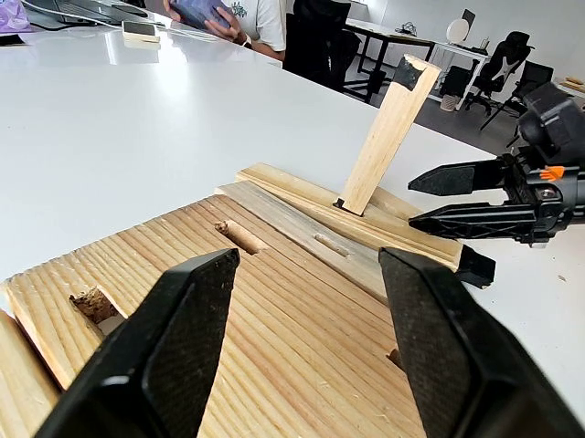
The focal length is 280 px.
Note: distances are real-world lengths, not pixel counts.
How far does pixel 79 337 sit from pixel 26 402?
0.03 m

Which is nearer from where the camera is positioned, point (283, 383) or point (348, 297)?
point (283, 383)

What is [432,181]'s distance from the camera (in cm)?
25.4

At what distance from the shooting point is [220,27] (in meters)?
0.88

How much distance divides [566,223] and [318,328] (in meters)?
0.18

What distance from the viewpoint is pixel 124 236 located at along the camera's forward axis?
0.18 meters

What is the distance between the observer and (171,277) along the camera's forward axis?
70mm

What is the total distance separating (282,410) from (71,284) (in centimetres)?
12.6

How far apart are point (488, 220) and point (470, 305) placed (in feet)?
0.55

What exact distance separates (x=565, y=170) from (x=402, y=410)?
0.18 m

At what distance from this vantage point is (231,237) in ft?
0.69

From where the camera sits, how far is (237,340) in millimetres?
140

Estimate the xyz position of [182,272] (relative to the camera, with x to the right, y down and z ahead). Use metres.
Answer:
(-0.031, 0.009, 0.072)

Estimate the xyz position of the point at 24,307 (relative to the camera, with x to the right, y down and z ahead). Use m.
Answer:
(-0.132, 0.034, 0.131)

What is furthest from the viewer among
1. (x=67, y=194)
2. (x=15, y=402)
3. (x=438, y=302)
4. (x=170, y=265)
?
(x=67, y=194)

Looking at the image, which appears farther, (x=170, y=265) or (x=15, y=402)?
(x=170, y=265)

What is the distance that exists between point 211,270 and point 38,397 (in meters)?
0.10

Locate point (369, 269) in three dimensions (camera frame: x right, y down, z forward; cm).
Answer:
(5.1, 2.4, 20.4)

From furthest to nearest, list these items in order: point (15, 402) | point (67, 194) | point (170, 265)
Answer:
point (67, 194)
point (170, 265)
point (15, 402)

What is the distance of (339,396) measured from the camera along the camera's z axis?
0.13 meters

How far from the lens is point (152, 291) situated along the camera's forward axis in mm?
66

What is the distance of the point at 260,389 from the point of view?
0.411 ft

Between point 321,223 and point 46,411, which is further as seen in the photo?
point 321,223
